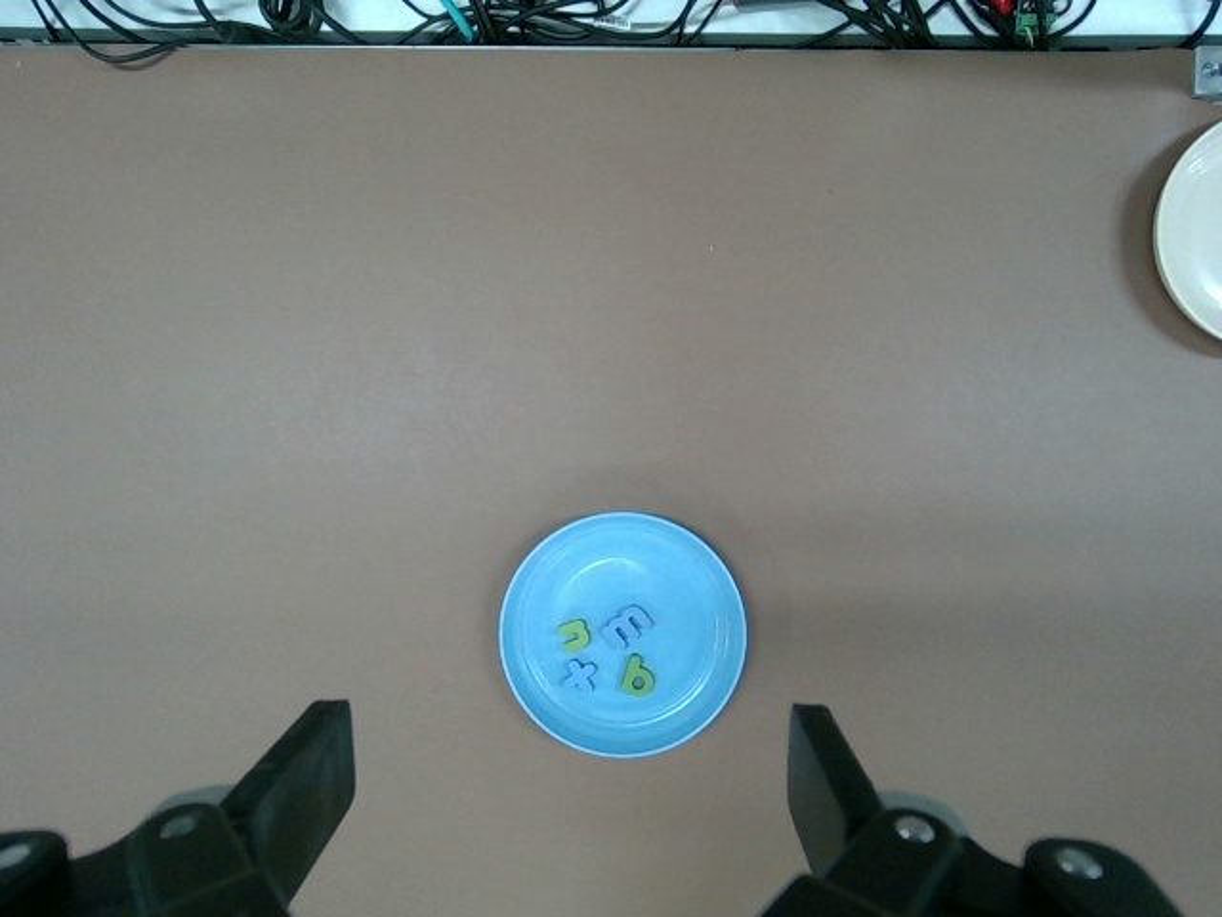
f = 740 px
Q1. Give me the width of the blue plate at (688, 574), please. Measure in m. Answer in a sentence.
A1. The real-world width of the blue plate at (688, 574) is close to 0.201m.

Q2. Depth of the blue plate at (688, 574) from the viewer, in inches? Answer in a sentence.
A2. The blue plate at (688, 574) sits 24.2in from the camera.

